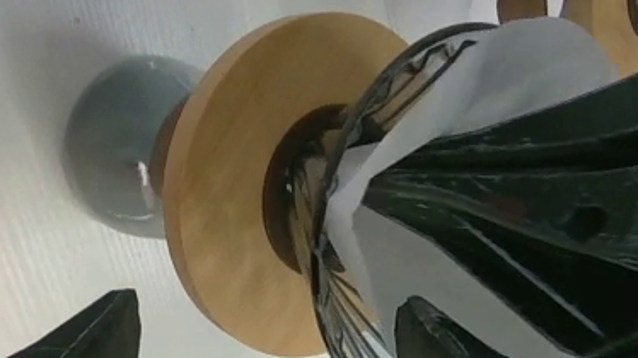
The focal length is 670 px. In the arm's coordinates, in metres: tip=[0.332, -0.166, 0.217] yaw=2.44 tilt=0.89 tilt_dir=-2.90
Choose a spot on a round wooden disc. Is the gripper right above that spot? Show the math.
Round wooden disc: at (297, 65)
Where the gripper would land: (17, 203)
Offset right in the picture ≈ 0.051 m
Offset up in the picture ≈ 0.057 m
Picture right, in the arm's axes = (cos(yaw), sin(yaw)) = (cos(2.44), sin(2.44)) = (-0.764, 0.645)
Picture up, in the arm's axes = (-sin(yaw), cos(yaw)) = (-0.645, -0.764)
Move = offset right × picture right + offset up × picture up = 0.051 × (-0.764, 0.645) + 0.057 × (-0.645, -0.764) = (-0.076, -0.011) m
Goal = tip + move = (0.332, -0.166) + (-0.076, -0.011) = (0.256, -0.177) m
Length of the move = √((-0.076)² + (-0.011)²) = 0.077 m
Lined up (within 0.02 m)? 0.077 ≥ 0.02, so no
